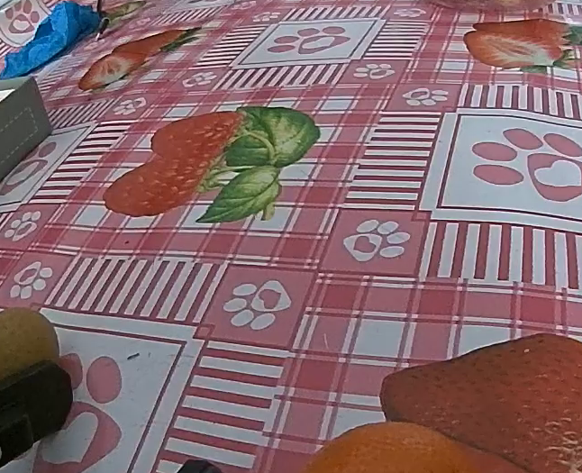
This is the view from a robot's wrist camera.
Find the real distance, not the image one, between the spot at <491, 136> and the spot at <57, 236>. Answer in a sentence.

The estimated distance from the spot at <57, 236> to the spot at <491, 136> is 17.4 centimeters.

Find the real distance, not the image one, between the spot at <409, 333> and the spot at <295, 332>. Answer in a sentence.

The estimated distance from the spot at <295, 332> to the spot at <409, 333> is 3.0 centimeters.

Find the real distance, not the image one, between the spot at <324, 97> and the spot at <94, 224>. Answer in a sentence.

The estimated distance from the spot at <94, 224> to the spot at <324, 97> is 11.4 centimeters.

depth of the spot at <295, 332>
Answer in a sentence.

The camera's distance to the spot at <295, 332> comes out to 14.8 centimeters.

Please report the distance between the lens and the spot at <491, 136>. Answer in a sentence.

From where the picture was taken, the spot at <491, 136> is about 19.8 centimeters away.

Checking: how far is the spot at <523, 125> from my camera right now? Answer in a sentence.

From the lens, the spot at <523, 125> is about 20.2 centimeters away.

